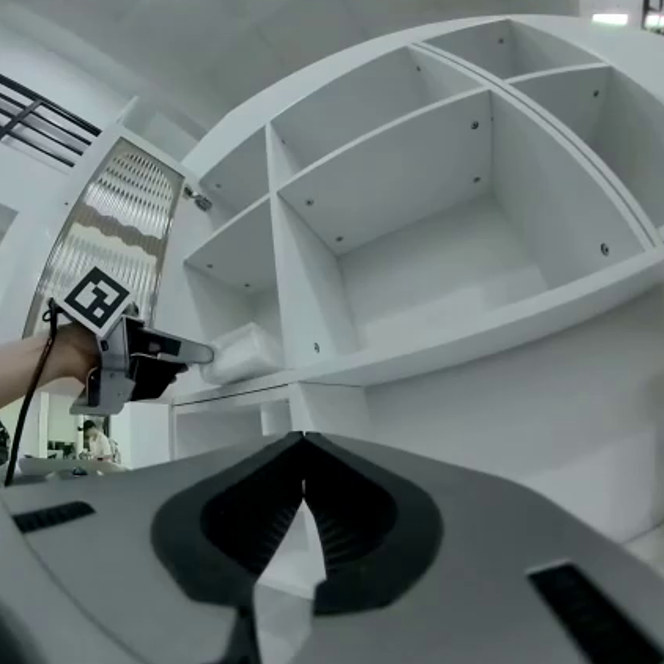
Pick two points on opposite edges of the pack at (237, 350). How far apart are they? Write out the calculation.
Physical size ≈ 6.2 cm
Edge pixels: (233, 331), (245, 378)
Apparent size = √((245 − 233)² + (378 − 331)²) = 49 px
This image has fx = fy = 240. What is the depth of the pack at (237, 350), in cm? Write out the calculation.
Depth = focal length × physical size ÷ apparent size = 240 × 6.2 ÷ 49 = 30.4 cm
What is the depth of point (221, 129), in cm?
180.1
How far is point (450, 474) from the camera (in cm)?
5.6
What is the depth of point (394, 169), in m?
0.356
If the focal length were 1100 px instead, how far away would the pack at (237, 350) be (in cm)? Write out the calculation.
Depth = focal length × physical size ÷ apparent size = 1100 × 6.2 ÷ 49 = 139.2 cm
